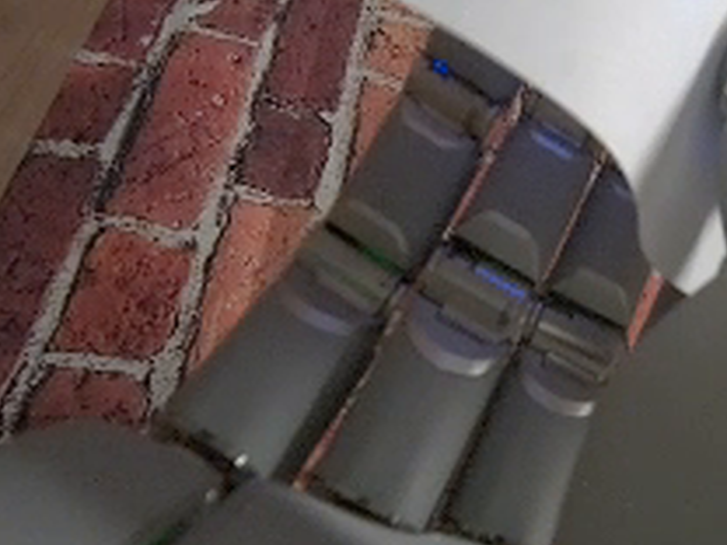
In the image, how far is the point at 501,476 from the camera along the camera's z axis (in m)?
0.107

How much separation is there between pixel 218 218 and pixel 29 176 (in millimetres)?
110

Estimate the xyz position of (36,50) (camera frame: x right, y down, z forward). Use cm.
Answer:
(-18.9, -12.4, 57.7)

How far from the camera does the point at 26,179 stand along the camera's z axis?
565mm

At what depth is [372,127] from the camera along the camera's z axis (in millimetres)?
635

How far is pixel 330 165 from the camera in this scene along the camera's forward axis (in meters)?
0.600

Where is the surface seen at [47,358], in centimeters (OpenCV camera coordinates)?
(-16.1, 4.6, 48.7)

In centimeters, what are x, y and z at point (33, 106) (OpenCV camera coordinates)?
(-19.4, -9.3, 58.1)

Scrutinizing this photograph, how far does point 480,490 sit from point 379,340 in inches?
0.93

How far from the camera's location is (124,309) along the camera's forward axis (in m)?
0.508

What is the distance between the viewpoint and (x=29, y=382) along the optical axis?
0.478 meters

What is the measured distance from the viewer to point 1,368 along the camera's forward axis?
0.482m

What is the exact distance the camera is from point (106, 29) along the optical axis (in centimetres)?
66.3

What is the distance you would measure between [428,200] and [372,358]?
0.023 m

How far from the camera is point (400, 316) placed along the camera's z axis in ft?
0.365
